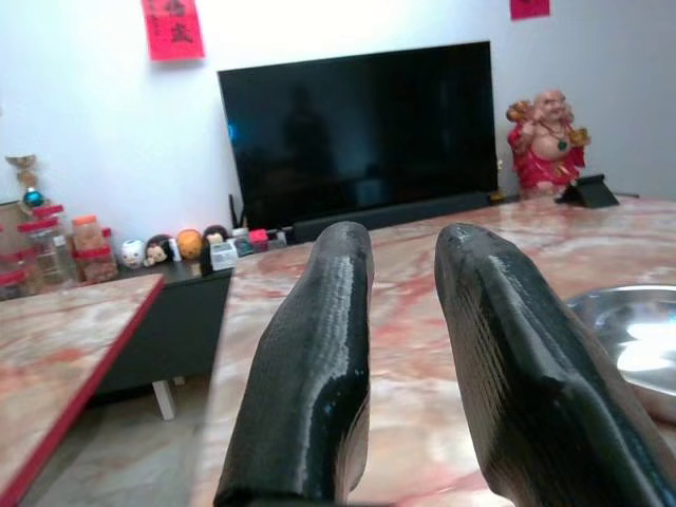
Question: Camera-to-large bowl at (634, 348) range?
Answer: approx. 36 centimetres

Question: Who's closer to the camera, the surface at (652, 264) or the surface at (356, 228)?
Answer: the surface at (356, 228)

Question: What's the distance to the surface at (72, 395) from the camera position?
Answer: approx. 46 centimetres

Question: How far off is the surface at (337, 295) from whoever took this picture?
Answer: approx. 7 centimetres

Question: How much distance separates the camera from the surface at (442, 411)?
Answer: approx. 34 centimetres

Question: Of the two, the surface at (457, 285) and the surface at (400, 396), which one is farther back?
Answer: the surface at (400, 396)

Question: What is the Euclidean distance between the surface at (442, 411) and the large bowl at (634, 348)?
Answer: approx. 17 centimetres

Question: Measure the surface at (652, 264) to the surface at (337, 295), straight line.
Answer: approx. 63 centimetres

